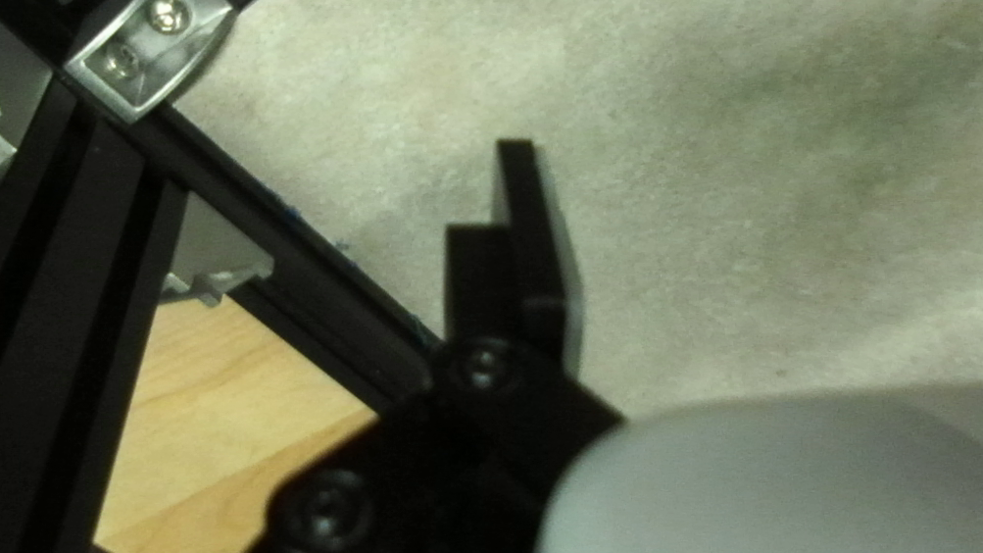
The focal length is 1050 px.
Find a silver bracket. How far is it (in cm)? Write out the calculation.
Location: (144, 45)
Opposite edges: (112, 0), (187, 79)
Size in pixels = √((187 - 112)² + (79 - 0)²) = 109 px
Real size ≈ 2.3 cm
Distance = focal length · real size / size in pixels = 1050 · 2.3 / 109 = 22.2 cm
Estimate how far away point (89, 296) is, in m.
0.195
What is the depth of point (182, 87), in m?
0.240
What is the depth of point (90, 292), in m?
0.195
